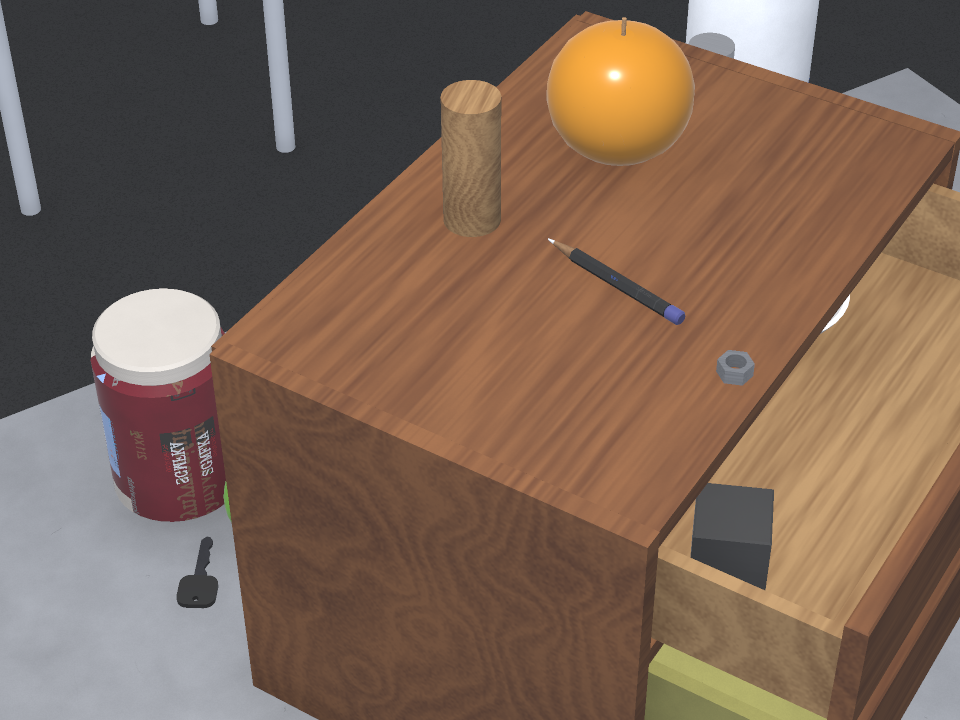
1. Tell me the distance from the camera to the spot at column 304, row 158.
282.5 cm
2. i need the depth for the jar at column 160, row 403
117.5 cm
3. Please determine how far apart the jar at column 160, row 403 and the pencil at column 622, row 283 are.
32.4 cm
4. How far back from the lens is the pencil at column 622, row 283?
100.6 cm
